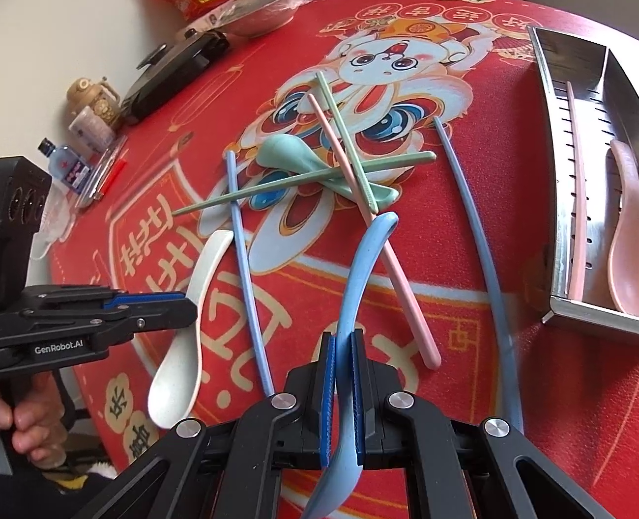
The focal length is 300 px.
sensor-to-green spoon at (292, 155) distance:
8.4 inches
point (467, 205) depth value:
6.2 inches
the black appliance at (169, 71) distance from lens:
17.4 inches
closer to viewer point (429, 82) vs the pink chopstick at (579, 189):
the pink chopstick at (579, 189)
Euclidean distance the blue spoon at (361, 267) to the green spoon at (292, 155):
4.9 inches
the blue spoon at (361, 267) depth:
4.9 inches
